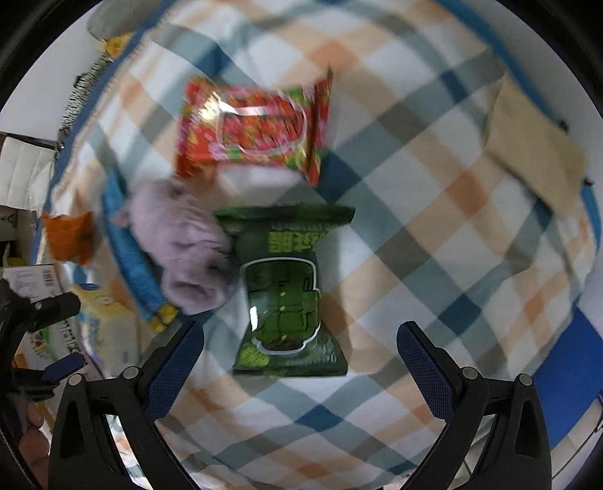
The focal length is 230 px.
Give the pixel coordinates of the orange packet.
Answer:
[70, 238]

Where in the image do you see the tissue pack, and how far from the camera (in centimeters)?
(109,332), 14.7 centimeters

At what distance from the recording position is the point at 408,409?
5.78 inches

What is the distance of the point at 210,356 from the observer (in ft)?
0.52

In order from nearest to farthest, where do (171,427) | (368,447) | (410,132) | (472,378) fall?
(472,378) < (410,132) < (368,447) < (171,427)

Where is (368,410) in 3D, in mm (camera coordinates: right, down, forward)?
(55, 124, 151)

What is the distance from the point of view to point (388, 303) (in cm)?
14.6

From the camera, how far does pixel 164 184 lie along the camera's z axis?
13.7cm

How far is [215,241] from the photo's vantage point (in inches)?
5.14

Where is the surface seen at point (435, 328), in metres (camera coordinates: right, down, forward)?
(0.097, 0.052, 0.141)

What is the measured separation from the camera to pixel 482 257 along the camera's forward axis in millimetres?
130

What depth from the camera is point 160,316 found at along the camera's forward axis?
0.513ft

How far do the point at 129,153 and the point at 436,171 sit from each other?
0.24m

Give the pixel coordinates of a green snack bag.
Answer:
[288, 298]

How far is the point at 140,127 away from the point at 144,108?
0.063ft

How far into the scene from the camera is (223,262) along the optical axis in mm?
139

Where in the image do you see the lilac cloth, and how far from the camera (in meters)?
(181, 245), 0.129 meters

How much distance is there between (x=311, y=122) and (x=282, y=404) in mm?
205

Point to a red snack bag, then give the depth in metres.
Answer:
(256, 128), 0.131 metres

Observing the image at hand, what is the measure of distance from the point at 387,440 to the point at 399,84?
0.961ft

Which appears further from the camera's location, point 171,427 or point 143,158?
point 171,427

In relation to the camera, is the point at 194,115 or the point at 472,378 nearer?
the point at 472,378

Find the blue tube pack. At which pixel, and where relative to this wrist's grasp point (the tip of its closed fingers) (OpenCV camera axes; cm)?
[132, 260], offset (-13.9, -3.3, 2.7)
